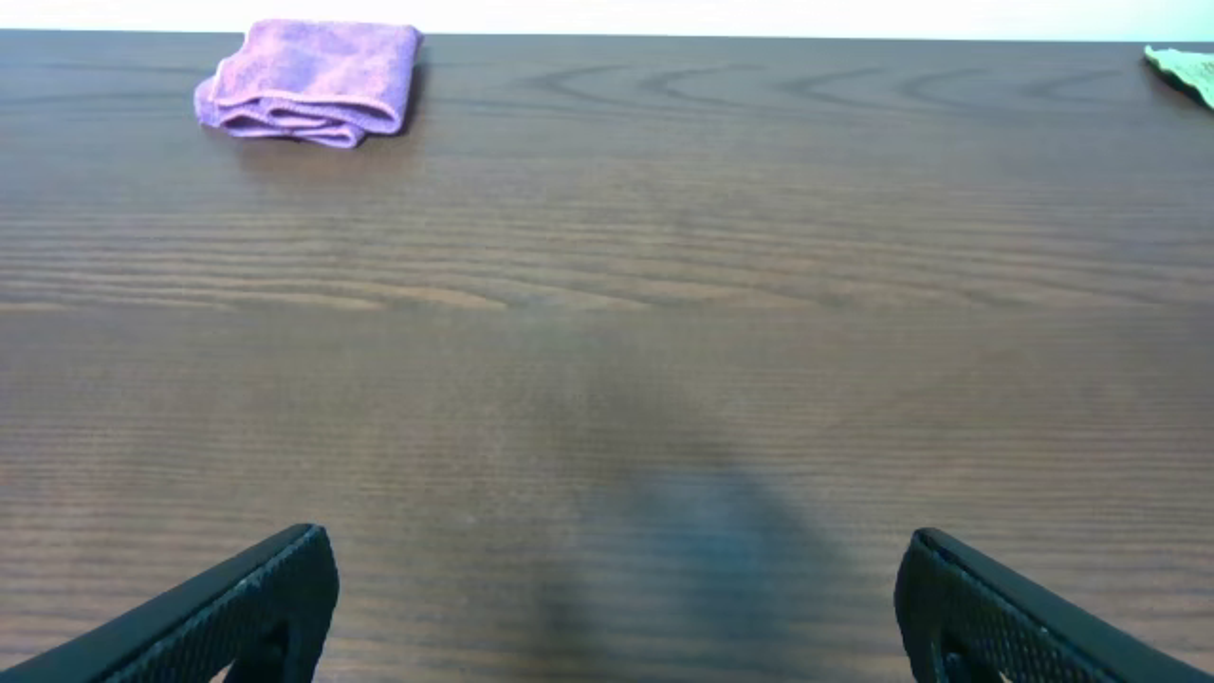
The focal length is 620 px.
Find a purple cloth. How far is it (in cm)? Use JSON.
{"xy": [310, 84], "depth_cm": 40.2}
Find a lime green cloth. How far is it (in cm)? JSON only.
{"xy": [1186, 65], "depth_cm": 49.7}
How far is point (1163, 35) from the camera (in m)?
0.578
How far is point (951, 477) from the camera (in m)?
0.250
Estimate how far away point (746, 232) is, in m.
0.357
